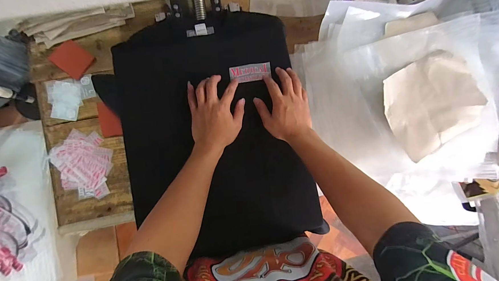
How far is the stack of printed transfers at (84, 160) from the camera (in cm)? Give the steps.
Opposite edges: (80, 131), (80, 199)
Real size ≈ 17.7 cm
Size in the image = 199 - 131 = 68 px
Focal length ≈ 220 px
Distance = focal length · real size / size in the image = 220 · 17.7 / 68 = 57.3 cm
